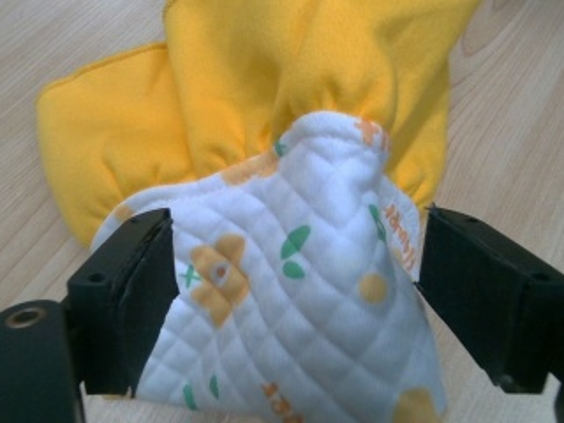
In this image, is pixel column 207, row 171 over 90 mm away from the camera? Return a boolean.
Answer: True
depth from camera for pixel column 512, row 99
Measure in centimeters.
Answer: 20.1
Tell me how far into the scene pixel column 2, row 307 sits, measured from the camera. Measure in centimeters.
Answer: 15.4
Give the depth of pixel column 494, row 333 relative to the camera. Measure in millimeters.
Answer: 78
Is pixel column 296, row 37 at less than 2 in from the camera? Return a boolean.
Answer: False
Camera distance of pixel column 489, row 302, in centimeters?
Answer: 7.9
